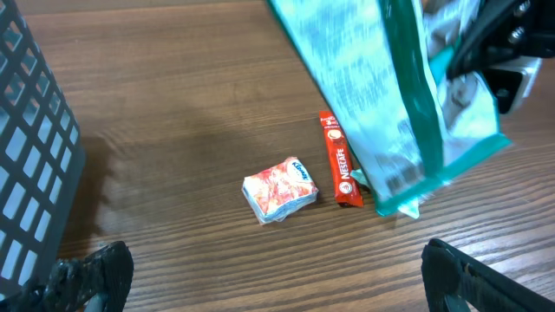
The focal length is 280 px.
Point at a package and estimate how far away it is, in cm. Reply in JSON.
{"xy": [280, 190], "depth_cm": 30.3}
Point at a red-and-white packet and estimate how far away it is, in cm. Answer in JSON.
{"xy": [348, 193], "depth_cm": 32.2}
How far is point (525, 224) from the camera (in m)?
0.331
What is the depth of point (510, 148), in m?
0.404
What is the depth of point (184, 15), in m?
0.571
